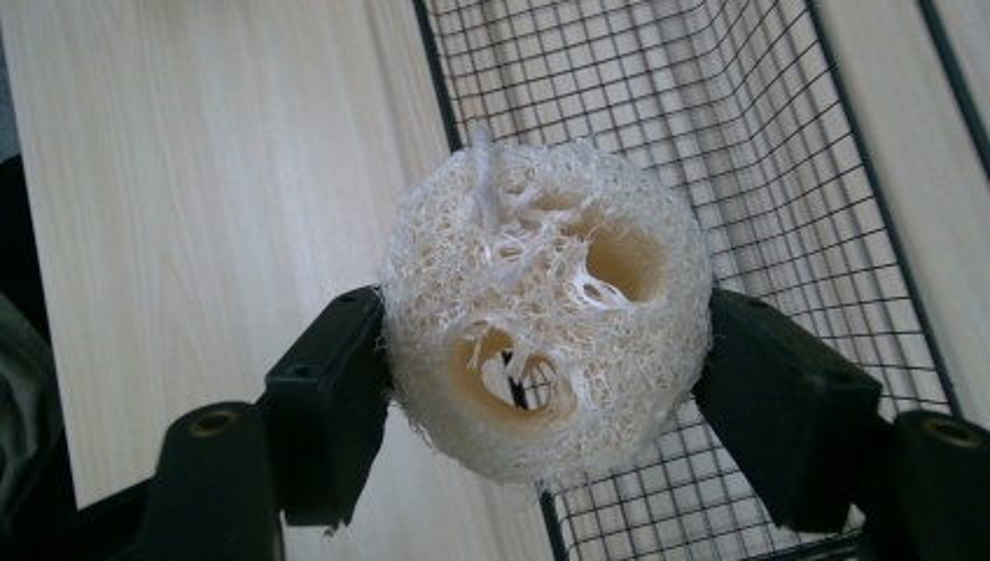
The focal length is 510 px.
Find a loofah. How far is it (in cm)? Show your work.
Pixel: (547, 267)
Edges: (526, 482), (563, 145)
Size in the image = √((563 - 526)² + (482 - 145)²) = 339 px
Real size ≈ 5.8 cm
Distance = focal length × real size / size in the image = 510 × 5.8 / 339 = 8.7 cm
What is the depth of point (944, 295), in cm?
24.9
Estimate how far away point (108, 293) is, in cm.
27.6
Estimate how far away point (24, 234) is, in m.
0.378
